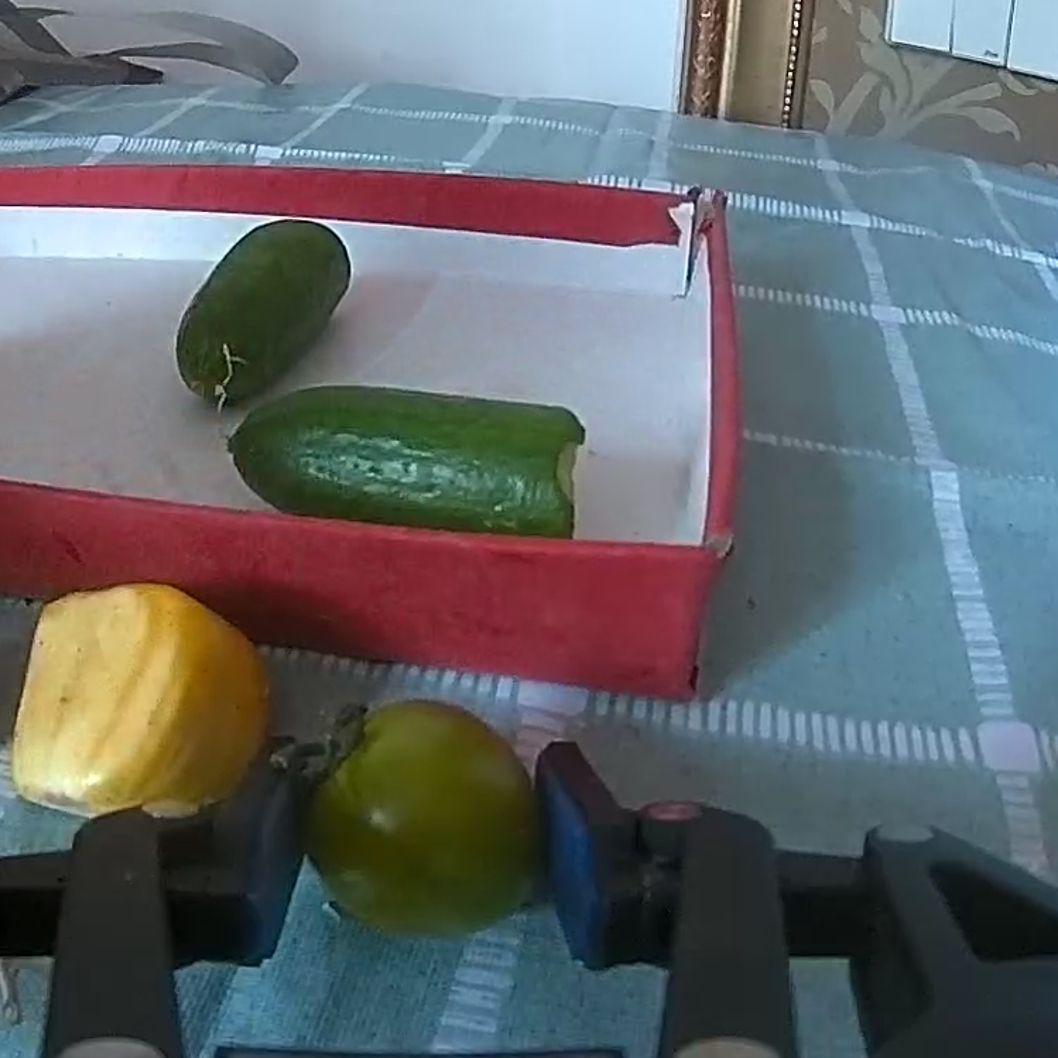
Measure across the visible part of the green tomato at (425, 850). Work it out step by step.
True size ~ 3.0 cm
Edge pixels: (425, 701), (425, 934)
Size in the image = 934 - 701 = 233 px
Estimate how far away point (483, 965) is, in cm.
14.3
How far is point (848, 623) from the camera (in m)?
0.208
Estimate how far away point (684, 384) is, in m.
0.281
